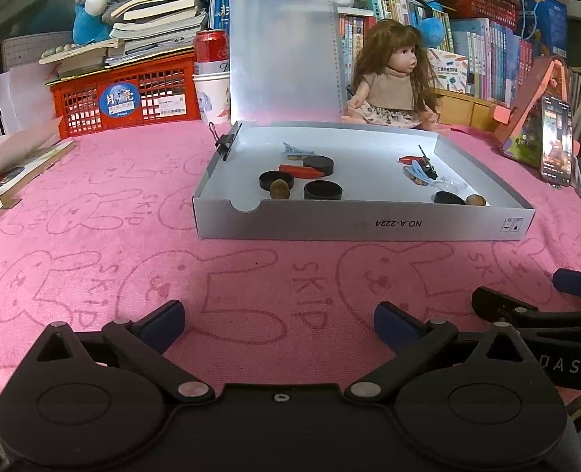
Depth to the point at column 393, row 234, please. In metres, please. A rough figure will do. Maybe 0.21 m.
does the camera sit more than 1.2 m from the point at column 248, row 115 No.
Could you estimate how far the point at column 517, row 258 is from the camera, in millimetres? About 205 mm from the camera.
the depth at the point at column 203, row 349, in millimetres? Roughly 139 mm from the viewpoint.
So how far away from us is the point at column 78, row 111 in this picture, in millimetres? The point at column 78, row 111 sits about 506 mm away.
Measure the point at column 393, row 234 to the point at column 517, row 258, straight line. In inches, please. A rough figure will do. About 5 in.
